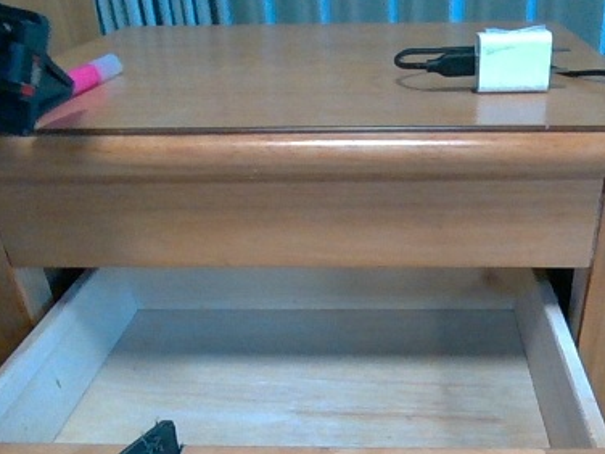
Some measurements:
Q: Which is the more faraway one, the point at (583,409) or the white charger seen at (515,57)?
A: the white charger seen at (515,57)
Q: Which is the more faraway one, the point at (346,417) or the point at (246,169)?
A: the point at (346,417)
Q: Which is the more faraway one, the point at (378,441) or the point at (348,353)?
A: the point at (348,353)
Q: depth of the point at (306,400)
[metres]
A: roughly 0.452 m
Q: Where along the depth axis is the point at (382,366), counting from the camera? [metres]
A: roughly 0.478 m
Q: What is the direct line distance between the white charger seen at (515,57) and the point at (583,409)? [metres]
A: roughly 0.229 m
